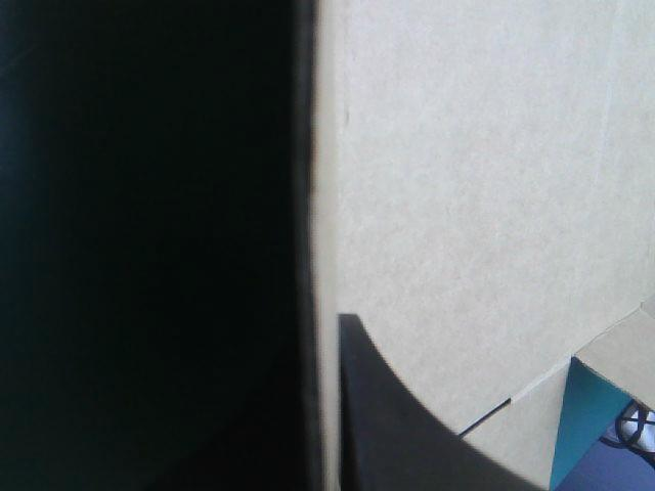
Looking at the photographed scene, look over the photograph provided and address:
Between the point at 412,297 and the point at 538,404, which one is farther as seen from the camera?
the point at 538,404

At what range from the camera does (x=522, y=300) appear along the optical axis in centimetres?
23.6

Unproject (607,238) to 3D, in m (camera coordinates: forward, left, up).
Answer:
(0.285, -0.158, -0.010)

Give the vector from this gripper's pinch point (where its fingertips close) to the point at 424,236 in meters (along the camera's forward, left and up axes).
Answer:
(0.058, -0.034, 0.026)

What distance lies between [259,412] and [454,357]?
149mm

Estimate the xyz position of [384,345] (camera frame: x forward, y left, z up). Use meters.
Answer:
(0.177, -0.021, -0.044)

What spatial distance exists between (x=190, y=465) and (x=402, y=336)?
12.8 centimetres

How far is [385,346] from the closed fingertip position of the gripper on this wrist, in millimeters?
63

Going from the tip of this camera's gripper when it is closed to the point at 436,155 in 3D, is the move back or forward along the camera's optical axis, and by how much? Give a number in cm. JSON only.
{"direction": "forward", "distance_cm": 5.3}

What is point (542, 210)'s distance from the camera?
0.230m

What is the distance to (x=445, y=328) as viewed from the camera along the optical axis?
7.87 inches

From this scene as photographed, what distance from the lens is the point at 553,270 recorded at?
250mm

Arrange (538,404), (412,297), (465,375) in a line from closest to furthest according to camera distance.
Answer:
1. (412,297)
2. (465,375)
3. (538,404)

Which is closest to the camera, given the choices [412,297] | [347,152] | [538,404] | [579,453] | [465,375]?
[347,152]

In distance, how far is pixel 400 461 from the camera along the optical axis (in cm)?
6.3

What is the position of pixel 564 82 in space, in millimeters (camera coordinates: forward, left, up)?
(217, -102, 59)

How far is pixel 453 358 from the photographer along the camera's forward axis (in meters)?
0.209

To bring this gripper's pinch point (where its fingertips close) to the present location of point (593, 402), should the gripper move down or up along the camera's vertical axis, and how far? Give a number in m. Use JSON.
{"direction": "down", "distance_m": 0.086}

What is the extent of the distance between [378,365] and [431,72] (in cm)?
10.5

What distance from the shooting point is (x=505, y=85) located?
0.621ft

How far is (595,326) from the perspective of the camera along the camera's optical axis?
0.990 feet

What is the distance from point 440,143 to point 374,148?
31 mm

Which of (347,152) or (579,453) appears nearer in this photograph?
(347,152)

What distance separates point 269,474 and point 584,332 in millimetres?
283

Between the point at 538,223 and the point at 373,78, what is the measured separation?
0.124 metres

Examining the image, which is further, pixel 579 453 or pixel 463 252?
pixel 579 453

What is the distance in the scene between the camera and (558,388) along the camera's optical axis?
0.287 metres
